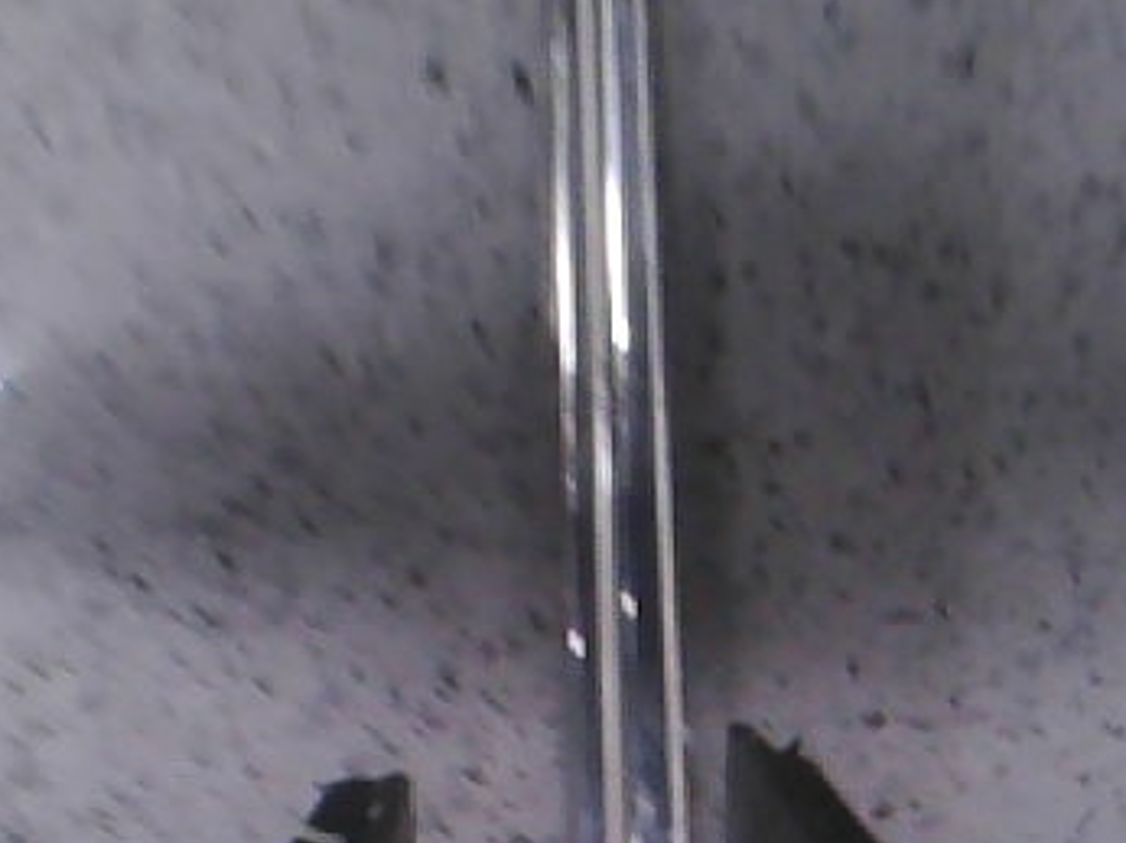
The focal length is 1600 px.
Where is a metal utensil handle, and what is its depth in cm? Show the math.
Pixel: (629, 802)
Edge pixels: (554, 319), (658, 316)
Size in the image = √((658 − 554)² + (319 − 316)²) = 104 px
Actual size ≈ 1.2 cm
Distance from the camera = focal length × actual size ÷ size in the image = 1600 × 1.2 ÷ 104 = 18.5 cm
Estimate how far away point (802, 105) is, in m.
0.176
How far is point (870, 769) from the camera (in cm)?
19.6
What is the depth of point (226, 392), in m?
0.171
